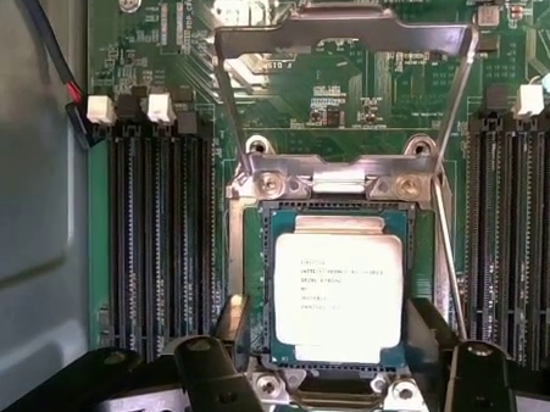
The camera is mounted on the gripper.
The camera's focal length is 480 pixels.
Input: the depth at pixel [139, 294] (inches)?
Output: roughly 6.9 inches
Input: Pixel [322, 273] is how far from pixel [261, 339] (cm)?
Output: roughly 3.3 centimetres
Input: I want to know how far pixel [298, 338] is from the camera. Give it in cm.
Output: roughly 16.3 centimetres
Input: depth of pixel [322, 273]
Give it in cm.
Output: roughly 15.9 centimetres
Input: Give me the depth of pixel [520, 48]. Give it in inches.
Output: roughly 6.1 inches
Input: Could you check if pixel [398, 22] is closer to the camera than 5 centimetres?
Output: no
